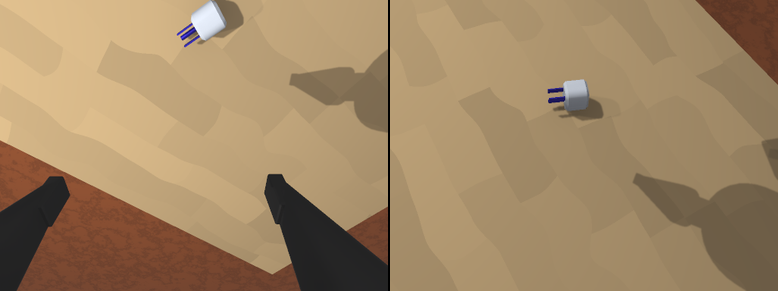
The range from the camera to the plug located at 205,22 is 22.2 centimeters.
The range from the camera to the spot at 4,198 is 166.0 centimeters.
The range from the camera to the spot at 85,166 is 35.5 centimeters.
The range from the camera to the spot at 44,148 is 33.8 centimeters.
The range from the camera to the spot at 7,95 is 29.7 centimeters.
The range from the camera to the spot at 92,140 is 33.1 centimeters.
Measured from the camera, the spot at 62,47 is 26.7 centimeters away.
